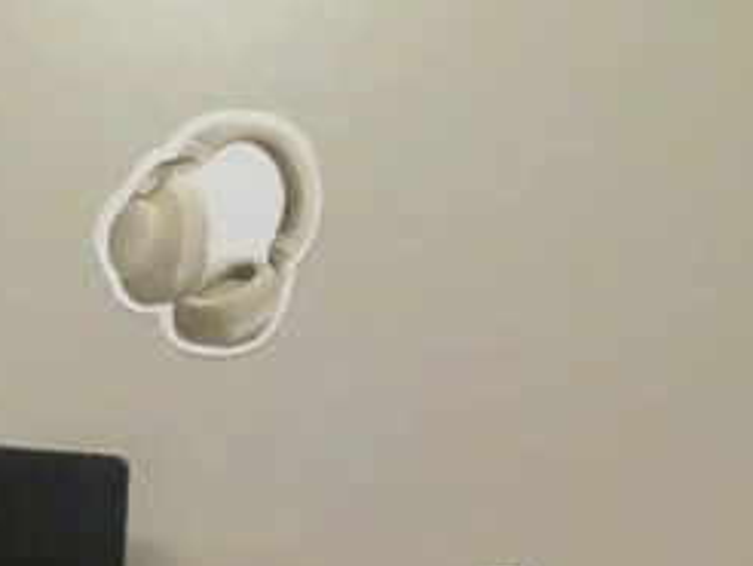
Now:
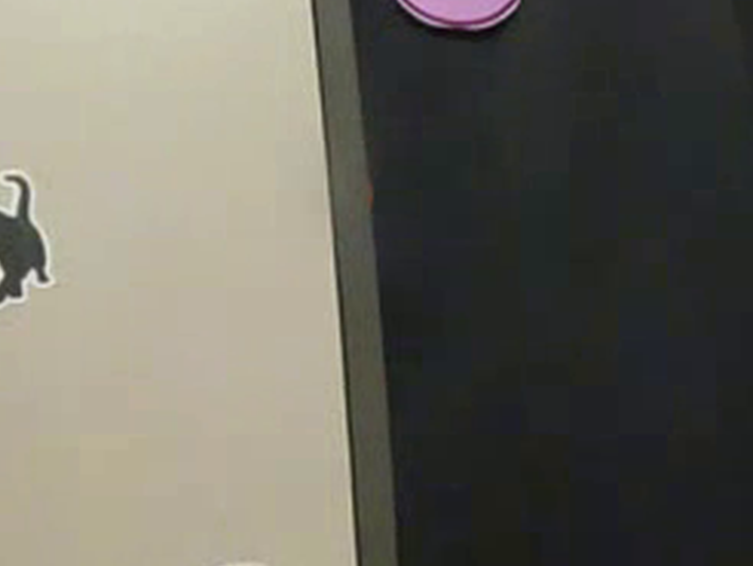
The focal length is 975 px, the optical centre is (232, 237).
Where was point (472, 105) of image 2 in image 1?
out of view
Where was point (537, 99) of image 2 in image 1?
out of view
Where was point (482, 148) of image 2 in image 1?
out of view
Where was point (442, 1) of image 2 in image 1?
out of view
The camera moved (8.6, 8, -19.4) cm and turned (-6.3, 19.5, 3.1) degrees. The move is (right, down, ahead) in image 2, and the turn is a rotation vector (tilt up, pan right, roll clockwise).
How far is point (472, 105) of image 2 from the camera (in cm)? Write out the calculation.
In image 1: out of view, so can't triangulate
Depth ~ 88.5 cm
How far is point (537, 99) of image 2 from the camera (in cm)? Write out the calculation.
In image 1: out of view, so can't triangulate
Depth ~ 88.8 cm
